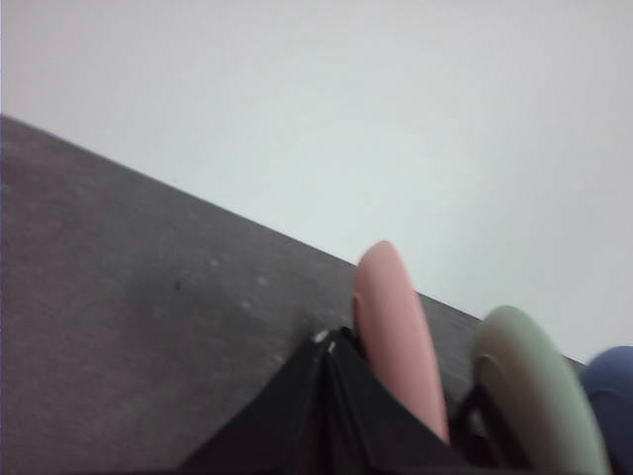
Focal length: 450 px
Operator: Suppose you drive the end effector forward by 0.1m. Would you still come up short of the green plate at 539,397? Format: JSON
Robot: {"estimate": true}
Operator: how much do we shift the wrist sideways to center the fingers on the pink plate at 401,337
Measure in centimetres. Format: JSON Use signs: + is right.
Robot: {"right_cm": 4.9}
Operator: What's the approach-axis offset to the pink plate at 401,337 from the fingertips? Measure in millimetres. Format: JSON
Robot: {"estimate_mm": 146}
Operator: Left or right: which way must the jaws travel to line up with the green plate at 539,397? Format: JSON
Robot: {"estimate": "right"}
